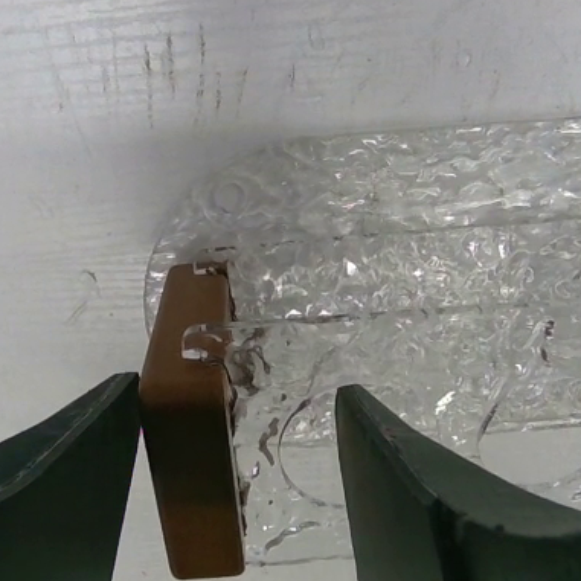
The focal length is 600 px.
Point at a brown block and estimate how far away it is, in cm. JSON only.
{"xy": [191, 438], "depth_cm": 13.1}
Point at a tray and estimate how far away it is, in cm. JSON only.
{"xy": [458, 240], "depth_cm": 19.9}
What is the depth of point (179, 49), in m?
0.171
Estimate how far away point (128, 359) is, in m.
0.216
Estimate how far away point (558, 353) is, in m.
0.140
